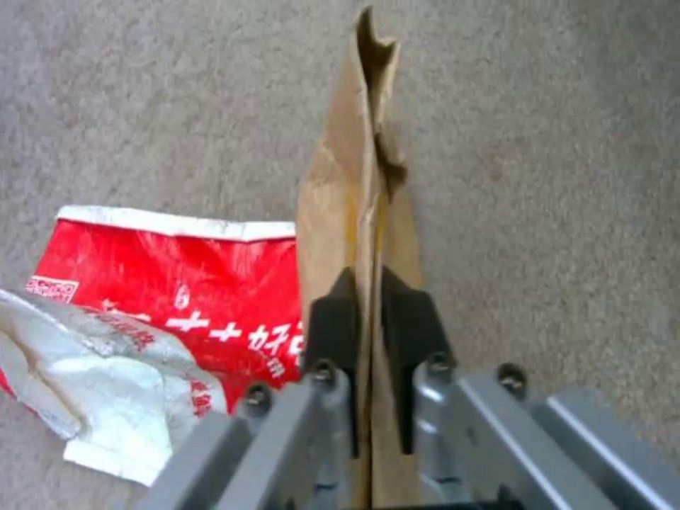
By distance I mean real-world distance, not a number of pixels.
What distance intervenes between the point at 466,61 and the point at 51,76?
263 millimetres

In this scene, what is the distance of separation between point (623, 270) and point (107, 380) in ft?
0.72

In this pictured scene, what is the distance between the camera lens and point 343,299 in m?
0.11

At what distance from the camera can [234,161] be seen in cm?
19.1

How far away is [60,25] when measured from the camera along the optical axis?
0.24m

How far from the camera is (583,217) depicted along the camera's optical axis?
0.16 meters

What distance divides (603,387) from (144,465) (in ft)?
0.62

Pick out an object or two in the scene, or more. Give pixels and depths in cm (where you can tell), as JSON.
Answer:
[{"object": "brown paper bag", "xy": [358, 205]}, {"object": "red-and-white wrapper", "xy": [178, 297], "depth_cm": 16.7}, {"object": "carpet", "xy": [531, 177], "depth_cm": 16.5}]

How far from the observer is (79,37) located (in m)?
0.24

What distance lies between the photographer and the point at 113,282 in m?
0.17

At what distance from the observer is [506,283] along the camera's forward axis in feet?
0.50

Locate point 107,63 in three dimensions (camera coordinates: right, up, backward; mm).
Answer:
(-152, 92, -226)

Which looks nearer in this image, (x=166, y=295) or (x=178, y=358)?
(x=178, y=358)

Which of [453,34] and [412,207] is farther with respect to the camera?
[453,34]

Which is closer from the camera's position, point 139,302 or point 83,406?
point 83,406

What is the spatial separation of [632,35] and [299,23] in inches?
7.09

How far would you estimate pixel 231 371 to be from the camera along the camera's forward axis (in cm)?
13.6

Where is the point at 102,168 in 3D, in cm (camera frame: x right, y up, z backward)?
(-13.8, 3.6, -20.2)
